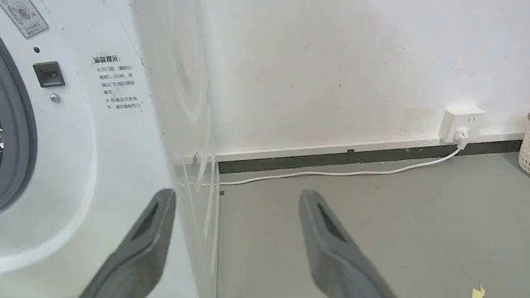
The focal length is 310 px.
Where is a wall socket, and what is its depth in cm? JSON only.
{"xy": [464, 116], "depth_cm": 81.7}
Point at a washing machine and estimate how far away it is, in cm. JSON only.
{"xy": [77, 130], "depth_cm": 30.6}
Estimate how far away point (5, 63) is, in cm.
27.3
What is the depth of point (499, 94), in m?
0.807
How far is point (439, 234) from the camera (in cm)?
68.3
